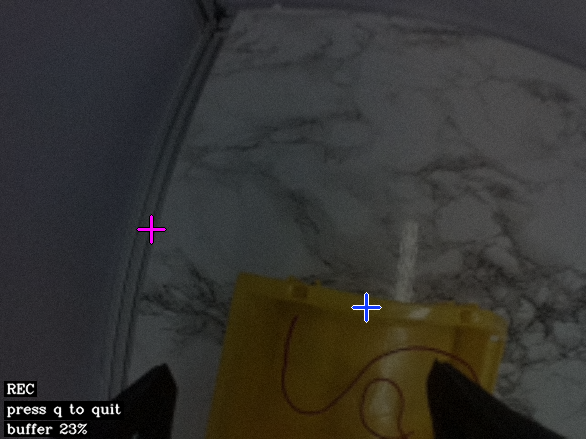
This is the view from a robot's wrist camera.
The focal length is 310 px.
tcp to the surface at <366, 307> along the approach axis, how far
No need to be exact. 6 centimeters.
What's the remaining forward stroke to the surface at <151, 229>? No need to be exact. 18 centimeters.
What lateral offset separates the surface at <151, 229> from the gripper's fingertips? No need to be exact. 14 centimeters left.
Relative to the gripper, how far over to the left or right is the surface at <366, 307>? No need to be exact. 3 centimeters right.
